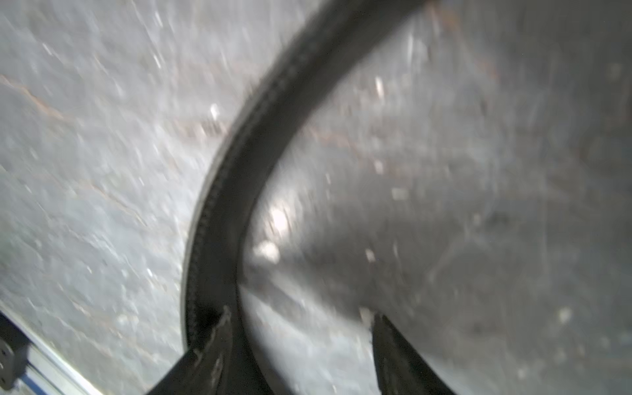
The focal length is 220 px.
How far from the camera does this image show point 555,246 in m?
0.072

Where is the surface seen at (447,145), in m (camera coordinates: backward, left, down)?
(-0.074, -0.047, -0.016)

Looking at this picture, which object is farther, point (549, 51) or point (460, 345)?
point (460, 345)

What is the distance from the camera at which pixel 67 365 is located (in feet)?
0.584

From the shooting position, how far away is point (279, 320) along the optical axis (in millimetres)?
109

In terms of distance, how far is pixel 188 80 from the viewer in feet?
0.308

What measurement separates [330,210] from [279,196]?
0.022m

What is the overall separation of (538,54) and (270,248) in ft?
0.356

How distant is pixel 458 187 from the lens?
2.98 inches

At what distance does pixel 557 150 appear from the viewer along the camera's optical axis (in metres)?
0.067

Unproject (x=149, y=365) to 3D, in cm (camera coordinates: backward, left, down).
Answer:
(-14.8, 10.5, 10.5)

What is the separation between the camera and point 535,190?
0.070 metres

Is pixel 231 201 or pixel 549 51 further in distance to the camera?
pixel 231 201

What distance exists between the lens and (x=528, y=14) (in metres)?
0.062

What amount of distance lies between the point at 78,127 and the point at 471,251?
0.628ft

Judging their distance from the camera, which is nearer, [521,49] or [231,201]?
[521,49]

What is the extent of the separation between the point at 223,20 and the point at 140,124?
6.0 cm

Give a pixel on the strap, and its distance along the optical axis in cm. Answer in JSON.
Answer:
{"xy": [239, 178], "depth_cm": 9.3}
